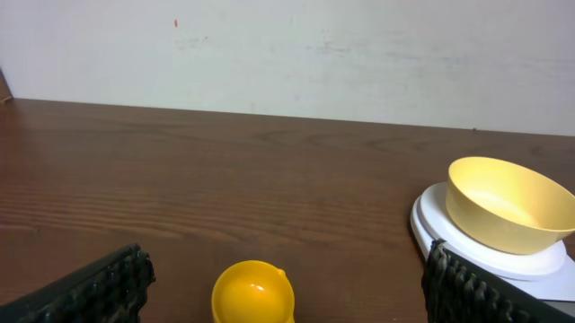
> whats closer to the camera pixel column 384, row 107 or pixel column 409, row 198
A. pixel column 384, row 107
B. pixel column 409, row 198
B.
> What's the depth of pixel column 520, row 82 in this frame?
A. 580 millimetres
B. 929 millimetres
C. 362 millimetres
A.
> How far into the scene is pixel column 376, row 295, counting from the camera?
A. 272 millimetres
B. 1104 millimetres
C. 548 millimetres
A.
